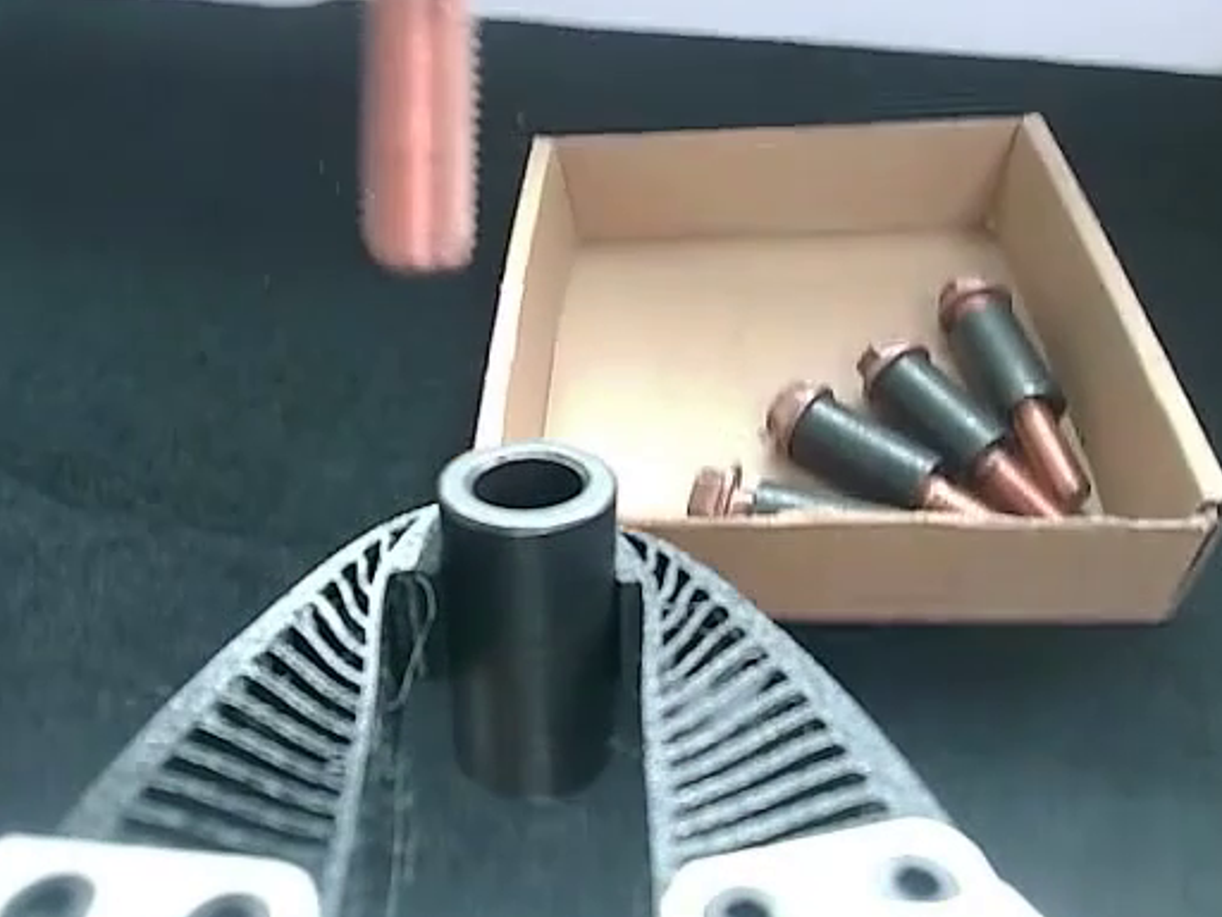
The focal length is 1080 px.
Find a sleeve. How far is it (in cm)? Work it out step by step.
Pixel: (523, 643)
Edge pixels: (526, 442), (533, 798)
Apparent span = √((533 − 526)² + (798 − 442)²) = 356 px
Actual span ≈ 4.0 cm
Distance = focal length × actual span / apparent span = 1080 × 4.0 / 356 = 12.1 cm
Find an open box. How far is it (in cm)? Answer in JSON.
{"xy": [853, 567], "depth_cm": 24.8}
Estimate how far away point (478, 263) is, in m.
0.38
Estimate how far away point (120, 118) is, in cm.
47.4
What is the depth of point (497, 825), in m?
0.24
